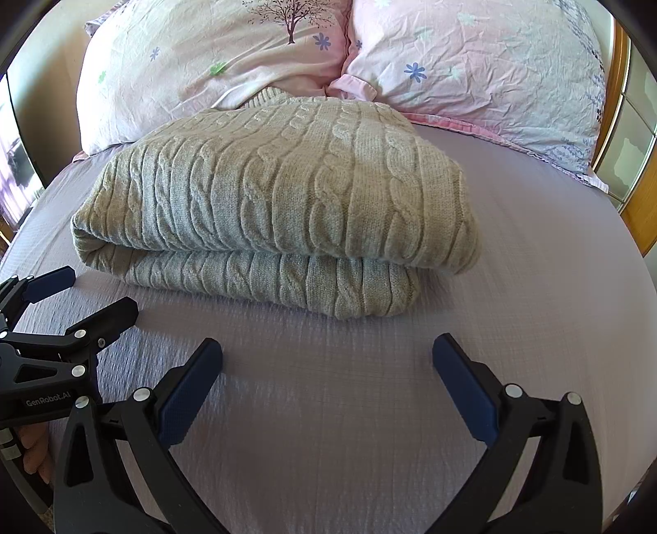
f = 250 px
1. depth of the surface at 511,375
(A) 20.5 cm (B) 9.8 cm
B
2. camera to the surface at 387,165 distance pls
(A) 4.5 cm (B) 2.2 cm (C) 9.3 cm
C
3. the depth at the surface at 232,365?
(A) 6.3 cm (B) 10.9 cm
B
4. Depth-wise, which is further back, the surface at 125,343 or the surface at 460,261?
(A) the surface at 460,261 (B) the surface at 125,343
B
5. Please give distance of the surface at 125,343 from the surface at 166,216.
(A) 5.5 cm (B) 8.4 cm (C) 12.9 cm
B
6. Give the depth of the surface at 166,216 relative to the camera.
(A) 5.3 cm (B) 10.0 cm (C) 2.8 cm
B
